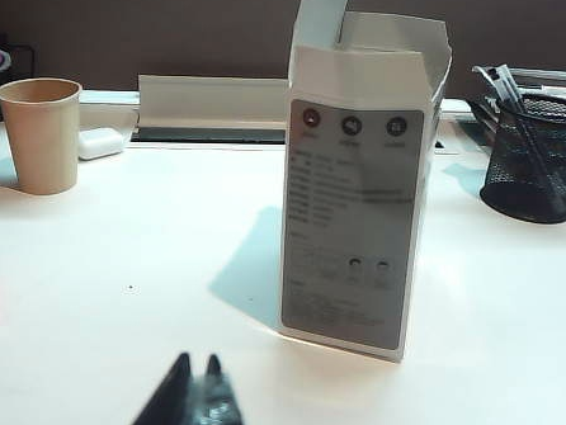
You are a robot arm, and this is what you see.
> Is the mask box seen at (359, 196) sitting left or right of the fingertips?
Right
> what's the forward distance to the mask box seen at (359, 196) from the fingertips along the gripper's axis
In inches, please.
7.9 in
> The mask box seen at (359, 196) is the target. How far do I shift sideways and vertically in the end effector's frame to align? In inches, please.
Right 2.6 in, down 3.9 in
